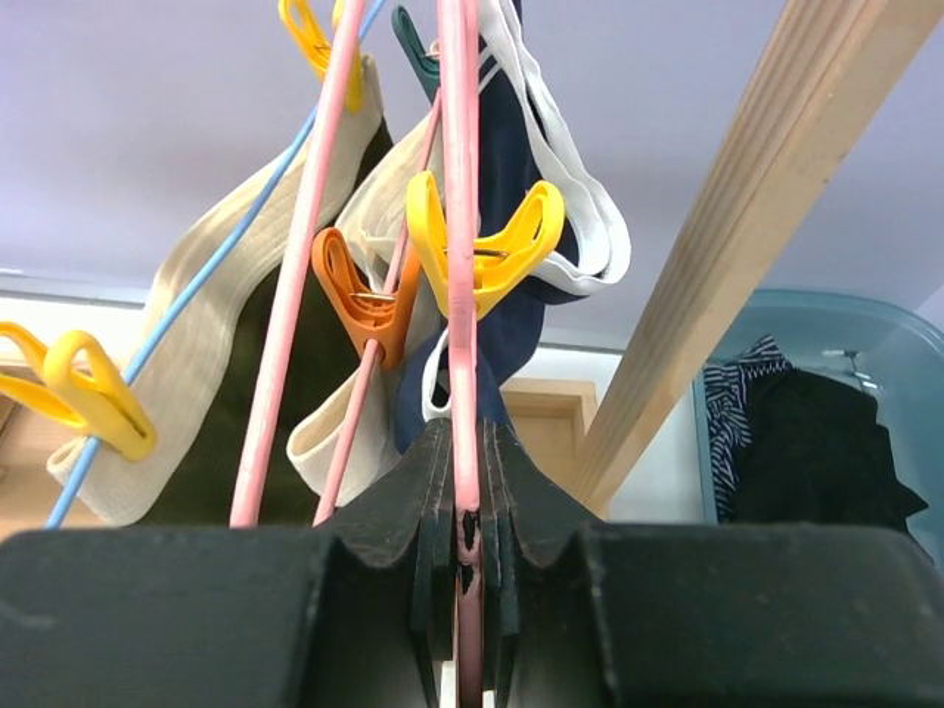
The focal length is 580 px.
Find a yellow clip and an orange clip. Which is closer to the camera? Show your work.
Yellow clip: at (96, 404), depth ≈ 16.9 cm
Orange clip: at (372, 316), depth ≈ 19.3 cm
Depths: 16.9 < 19.3
Closer: yellow clip
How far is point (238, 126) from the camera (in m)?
0.468
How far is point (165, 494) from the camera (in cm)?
20.5
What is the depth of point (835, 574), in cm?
3.1
